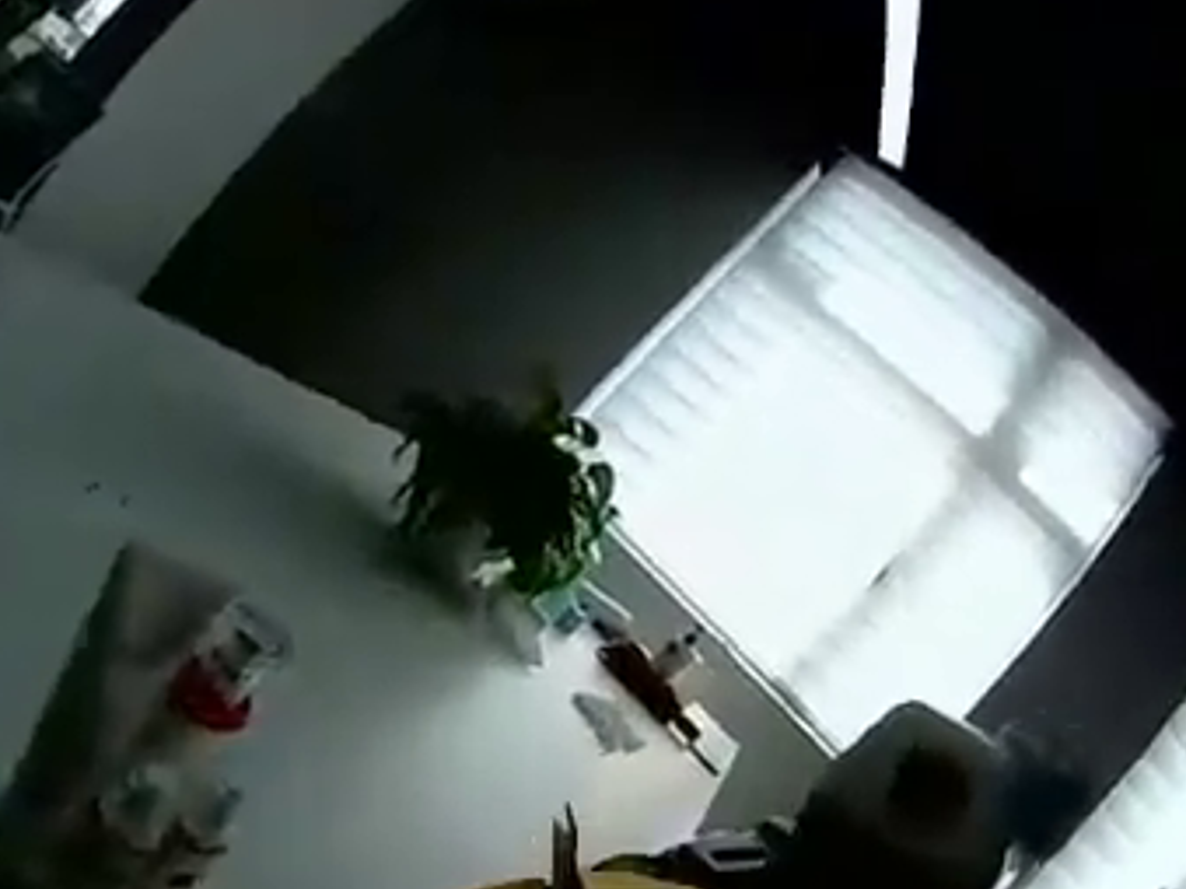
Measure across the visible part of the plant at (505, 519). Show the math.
True size: about 29.4 cm
Endpoints: (505, 404), (505, 582)
Size in pixels = 582 - 404 = 178 px
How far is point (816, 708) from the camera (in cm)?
235.5
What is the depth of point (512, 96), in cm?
298.4
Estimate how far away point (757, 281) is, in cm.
262.9
